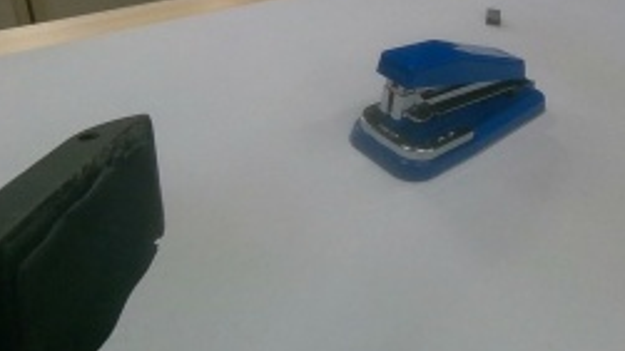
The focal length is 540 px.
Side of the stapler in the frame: right.
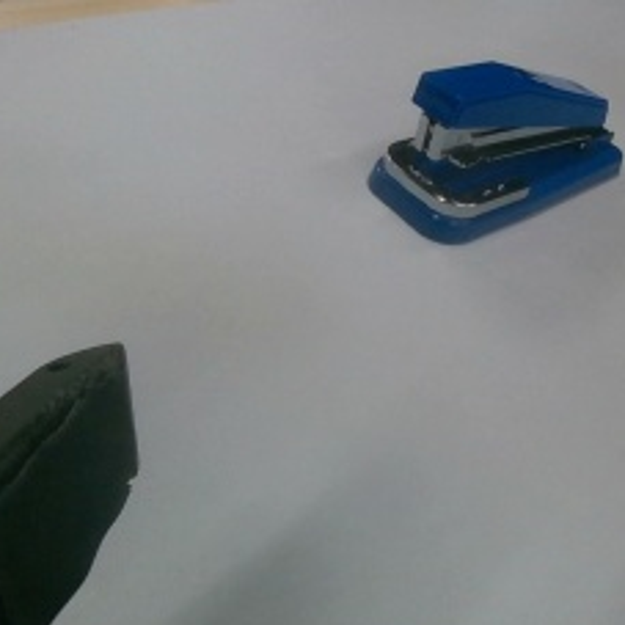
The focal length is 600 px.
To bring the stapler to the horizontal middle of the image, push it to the left.
